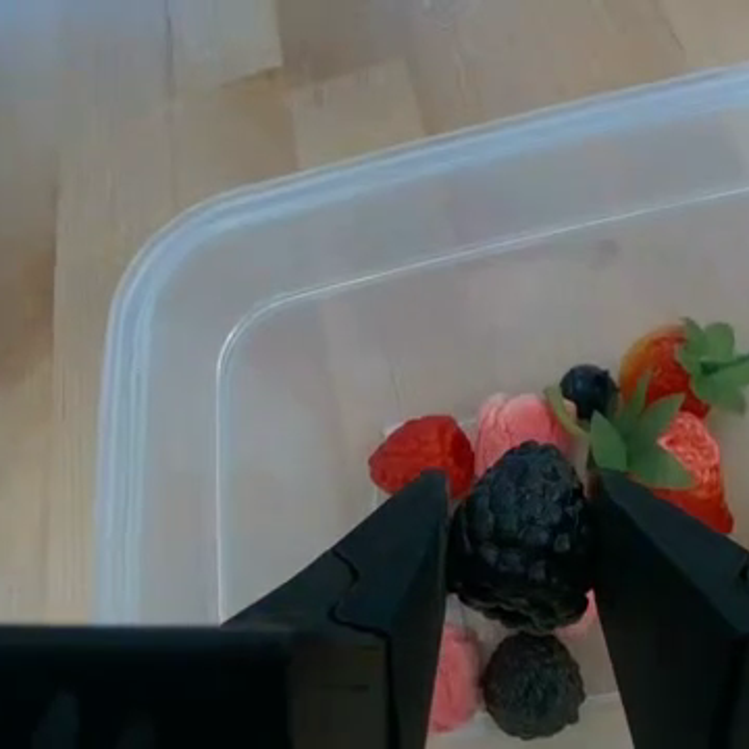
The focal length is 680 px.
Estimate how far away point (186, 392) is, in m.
0.210
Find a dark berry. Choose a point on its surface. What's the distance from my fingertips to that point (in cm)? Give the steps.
Where the fingertips would meet: at (522, 498), depth ≈ 11.0 cm
Dark berry: at (529, 677), depth ≈ 14.6 cm
Ahead = object depth - fingertip depth = 14.6 - 11.0 = 3.6 cm
Right of the fingertips ≈ 0.5 cm
Down from the fingertips ≈ 4.6 cm
Straight-line distance = √(ahead² + right² + down²) = √(3.6² + 0.5² + 4.6²) = 5.9 cm
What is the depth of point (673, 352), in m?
0.171
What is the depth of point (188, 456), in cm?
20.1
